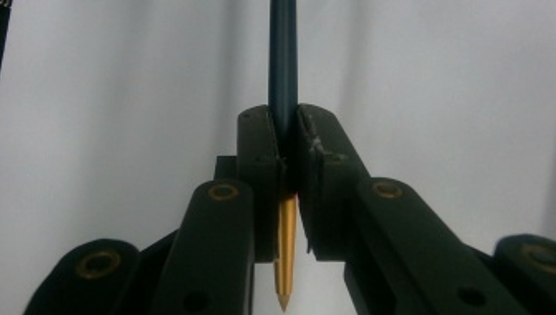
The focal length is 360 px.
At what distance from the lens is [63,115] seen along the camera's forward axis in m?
0.154

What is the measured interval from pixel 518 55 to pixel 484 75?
0.018m

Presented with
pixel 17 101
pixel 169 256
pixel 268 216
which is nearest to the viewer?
pixel 169 256

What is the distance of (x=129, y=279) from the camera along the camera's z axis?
5.4cm

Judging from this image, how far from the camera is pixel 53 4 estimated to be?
0.502 feet

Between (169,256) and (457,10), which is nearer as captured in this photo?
(169,256)

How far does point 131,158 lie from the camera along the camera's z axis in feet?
0.510

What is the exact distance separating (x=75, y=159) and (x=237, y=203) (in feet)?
0.387

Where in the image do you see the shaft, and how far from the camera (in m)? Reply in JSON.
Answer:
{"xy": [282, 30], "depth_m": 0.096}

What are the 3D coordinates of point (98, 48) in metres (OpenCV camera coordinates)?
(-0.080, -0.048, 0.155)

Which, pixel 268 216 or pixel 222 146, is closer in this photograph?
pixel 268 216

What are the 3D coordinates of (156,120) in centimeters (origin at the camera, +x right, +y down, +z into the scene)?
(-5.4, -1.7, 15.6)

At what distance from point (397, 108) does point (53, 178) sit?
0.511 feet

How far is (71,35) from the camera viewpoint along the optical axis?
0.504 feet

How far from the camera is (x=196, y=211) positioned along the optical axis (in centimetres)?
6.6

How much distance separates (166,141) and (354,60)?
9.1 centimetres

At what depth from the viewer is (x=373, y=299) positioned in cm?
6.8

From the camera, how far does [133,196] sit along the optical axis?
0.155 m
